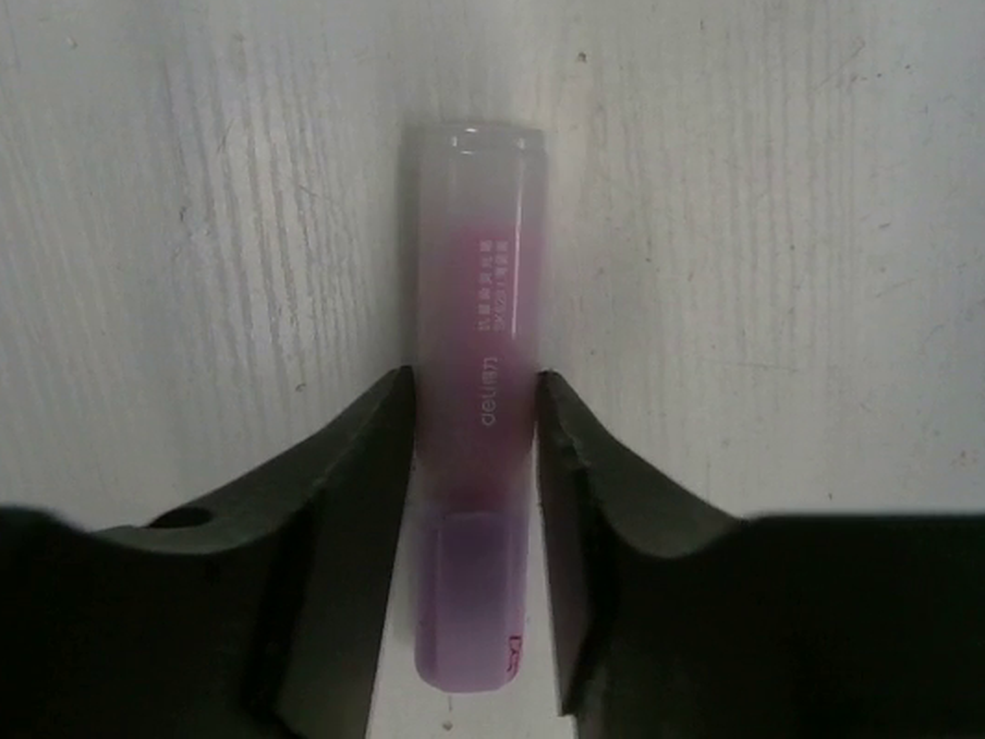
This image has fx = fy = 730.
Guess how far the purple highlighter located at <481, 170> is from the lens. around 13 centimeters
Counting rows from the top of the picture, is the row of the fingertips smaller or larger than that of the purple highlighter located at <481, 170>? larger
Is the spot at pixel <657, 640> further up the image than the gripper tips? no
